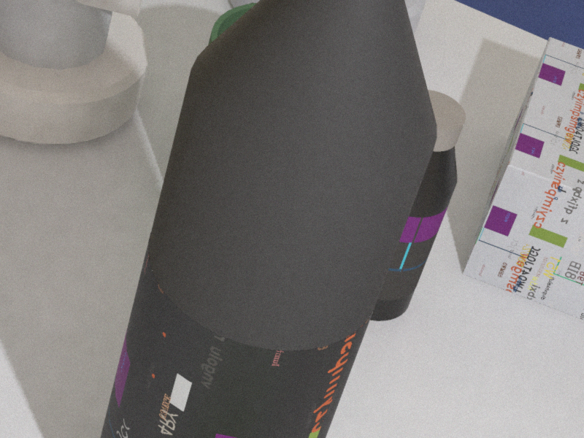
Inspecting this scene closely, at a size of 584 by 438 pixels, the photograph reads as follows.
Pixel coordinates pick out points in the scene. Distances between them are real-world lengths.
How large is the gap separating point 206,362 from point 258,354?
0.068 feet

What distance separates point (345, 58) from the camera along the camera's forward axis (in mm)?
542

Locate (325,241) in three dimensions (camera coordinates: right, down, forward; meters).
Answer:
(0.011, 0.007, 0.568)

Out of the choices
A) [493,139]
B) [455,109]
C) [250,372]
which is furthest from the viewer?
[493,139]

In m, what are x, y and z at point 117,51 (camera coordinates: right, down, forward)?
(-0.094, -0.090, 0.914)

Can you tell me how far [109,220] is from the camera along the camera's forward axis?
865mm

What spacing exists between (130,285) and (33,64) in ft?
0.449

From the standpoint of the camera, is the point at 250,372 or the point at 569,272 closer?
the point at 250,372

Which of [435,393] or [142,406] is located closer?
[142,406]

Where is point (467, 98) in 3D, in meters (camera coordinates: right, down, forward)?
(0.106, -0.072, 1.021)

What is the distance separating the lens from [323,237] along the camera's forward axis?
1.859 ft

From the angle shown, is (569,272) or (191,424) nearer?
(191,424)

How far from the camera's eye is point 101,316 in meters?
0.813

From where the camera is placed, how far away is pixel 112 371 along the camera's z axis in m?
0.788

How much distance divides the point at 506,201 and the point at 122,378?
0.279 metres

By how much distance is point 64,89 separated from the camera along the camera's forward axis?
0.879 meters

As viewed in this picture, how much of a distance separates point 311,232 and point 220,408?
0.092m

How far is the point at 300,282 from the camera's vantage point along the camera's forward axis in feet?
1.902

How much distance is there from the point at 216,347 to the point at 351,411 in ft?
0.700

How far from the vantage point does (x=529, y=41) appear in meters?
1.086

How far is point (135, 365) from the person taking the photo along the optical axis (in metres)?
0.641

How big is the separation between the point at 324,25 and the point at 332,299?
10.3cm

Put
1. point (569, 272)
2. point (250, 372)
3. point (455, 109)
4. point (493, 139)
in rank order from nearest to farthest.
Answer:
1. point (250, 372)
2. point (455, 109)
3. point (569, 272)
4. point (493, 139)
